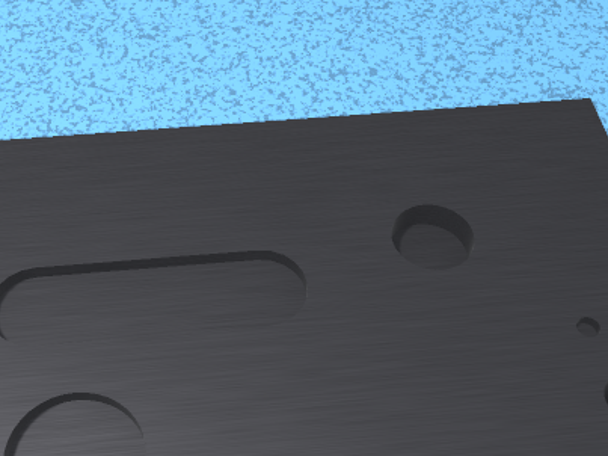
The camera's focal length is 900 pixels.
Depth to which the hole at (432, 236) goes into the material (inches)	0.4 in
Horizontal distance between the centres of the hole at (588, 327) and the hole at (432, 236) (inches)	2.0 in
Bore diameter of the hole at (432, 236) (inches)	1.0 in
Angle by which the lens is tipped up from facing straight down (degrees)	39 deg
